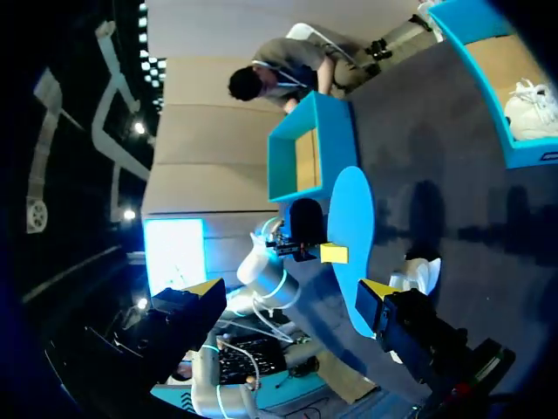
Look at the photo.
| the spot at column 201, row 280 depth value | 162.8 cm. |
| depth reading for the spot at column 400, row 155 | 37.4 cm. |
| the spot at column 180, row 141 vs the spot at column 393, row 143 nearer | The spot at column 393, row 143. |
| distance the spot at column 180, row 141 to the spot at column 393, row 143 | 231.6 cm. |
